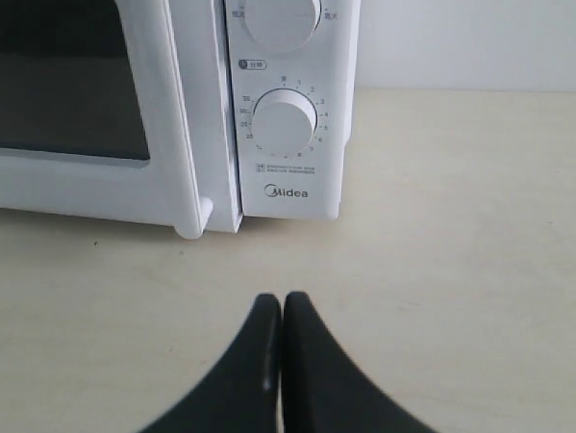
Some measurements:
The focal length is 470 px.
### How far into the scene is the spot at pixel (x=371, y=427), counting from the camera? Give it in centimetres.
About 6.5 centimetres.

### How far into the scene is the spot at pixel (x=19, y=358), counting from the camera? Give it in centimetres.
About 31.6 centimetres.

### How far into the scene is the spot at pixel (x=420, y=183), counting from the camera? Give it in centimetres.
About 47.0 centimetres.

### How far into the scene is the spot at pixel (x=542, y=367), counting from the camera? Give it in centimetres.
About 30.5 centimetres.

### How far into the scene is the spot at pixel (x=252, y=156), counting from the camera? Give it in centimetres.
About 36.1 centimetres.

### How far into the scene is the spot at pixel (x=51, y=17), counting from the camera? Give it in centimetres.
About 31.6 centimetres.

